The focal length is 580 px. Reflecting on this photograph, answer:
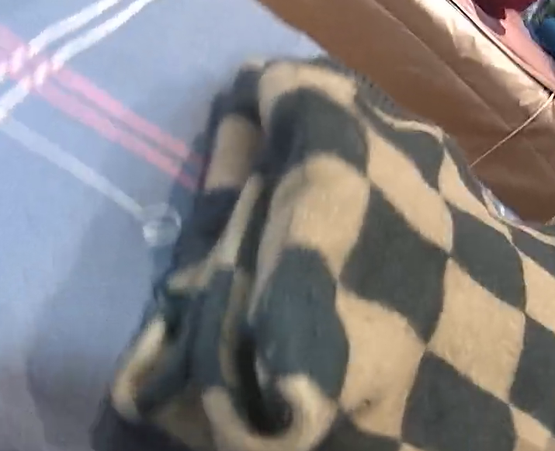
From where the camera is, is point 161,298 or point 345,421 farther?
point 161,298

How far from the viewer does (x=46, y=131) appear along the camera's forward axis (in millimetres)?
239

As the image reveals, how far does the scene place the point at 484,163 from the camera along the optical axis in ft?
4.096

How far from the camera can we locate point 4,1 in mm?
274

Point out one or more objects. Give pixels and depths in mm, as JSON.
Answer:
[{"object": "brown couch", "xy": [427, 53], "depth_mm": 1138}]

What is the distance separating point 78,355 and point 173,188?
0.099 m

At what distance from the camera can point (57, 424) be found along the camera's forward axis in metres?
0.170

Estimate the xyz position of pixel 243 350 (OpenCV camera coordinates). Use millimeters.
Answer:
(-11, 39, 182)

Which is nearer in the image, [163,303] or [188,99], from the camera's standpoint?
[163,303]

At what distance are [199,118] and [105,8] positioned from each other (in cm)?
9.6

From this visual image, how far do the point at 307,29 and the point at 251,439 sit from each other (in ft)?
3.623

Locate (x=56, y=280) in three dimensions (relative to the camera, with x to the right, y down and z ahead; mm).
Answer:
(-80, 18, 201)

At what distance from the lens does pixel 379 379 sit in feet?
0.615

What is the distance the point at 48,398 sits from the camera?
17.3cm

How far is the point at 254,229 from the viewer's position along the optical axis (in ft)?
0.717

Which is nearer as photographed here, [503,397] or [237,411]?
[237,411]

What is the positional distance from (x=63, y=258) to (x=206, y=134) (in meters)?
0.119

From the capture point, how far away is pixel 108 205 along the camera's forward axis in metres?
0.236
